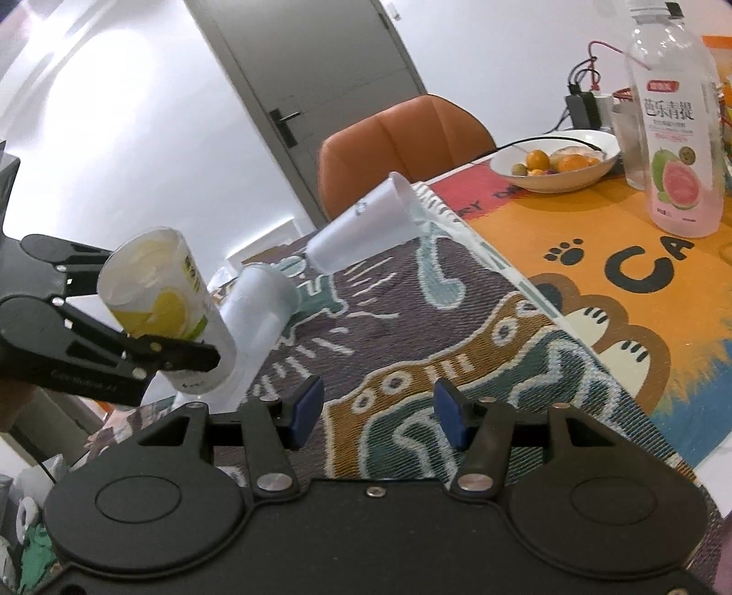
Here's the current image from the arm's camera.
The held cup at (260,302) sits 345mm from the camera.
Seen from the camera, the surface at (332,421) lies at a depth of 247mm.
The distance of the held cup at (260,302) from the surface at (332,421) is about 160mm.
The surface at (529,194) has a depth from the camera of 409mm.
